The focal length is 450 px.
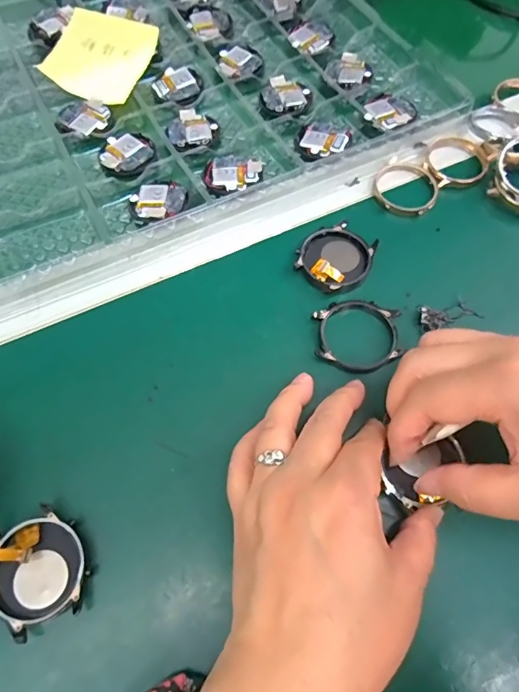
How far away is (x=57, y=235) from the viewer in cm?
30.7

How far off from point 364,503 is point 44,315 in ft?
0.714

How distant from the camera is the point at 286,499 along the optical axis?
7.20 inches

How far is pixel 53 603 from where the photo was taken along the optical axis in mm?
208

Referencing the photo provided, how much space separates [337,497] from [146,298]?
0.175 metres

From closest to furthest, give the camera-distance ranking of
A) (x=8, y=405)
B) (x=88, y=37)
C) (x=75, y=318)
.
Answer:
1. (x=8, y=405)
2. (x=75, y=318)
3. (x=88, y=37)

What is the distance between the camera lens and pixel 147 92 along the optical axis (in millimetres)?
381

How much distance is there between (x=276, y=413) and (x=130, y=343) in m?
0.104

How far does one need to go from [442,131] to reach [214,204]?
0.195 m

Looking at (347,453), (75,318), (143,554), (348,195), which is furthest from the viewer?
(348,195)

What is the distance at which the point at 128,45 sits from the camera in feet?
1.223

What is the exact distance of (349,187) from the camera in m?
0.329

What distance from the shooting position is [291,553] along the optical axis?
0.168 m

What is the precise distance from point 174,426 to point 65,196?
7.64 inches

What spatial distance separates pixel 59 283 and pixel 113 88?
0.603 ft

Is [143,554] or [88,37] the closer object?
[143,554]

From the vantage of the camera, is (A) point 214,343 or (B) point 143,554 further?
(A) point 214,343

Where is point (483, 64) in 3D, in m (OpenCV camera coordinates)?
(0.297, -0.373, 0.611)

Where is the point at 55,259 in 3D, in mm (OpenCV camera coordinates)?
(-134, -56, 296)

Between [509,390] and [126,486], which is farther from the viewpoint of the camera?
[126,486]

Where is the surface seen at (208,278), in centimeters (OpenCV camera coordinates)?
(-3.3, -4.3, 29.1)

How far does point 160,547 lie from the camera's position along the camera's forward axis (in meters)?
0.222

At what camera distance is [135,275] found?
0.956 feet
